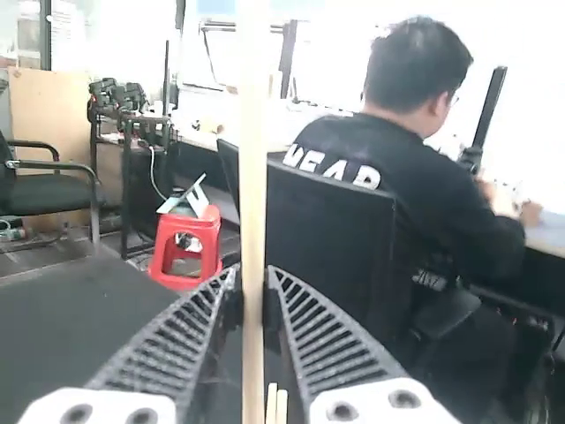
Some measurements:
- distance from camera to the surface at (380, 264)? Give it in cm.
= 61
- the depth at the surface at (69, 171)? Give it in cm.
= 188
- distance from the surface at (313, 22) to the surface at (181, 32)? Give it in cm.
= 86
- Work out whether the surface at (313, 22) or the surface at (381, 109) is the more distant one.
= surface at (313, 22)
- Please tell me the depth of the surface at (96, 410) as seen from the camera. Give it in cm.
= 7
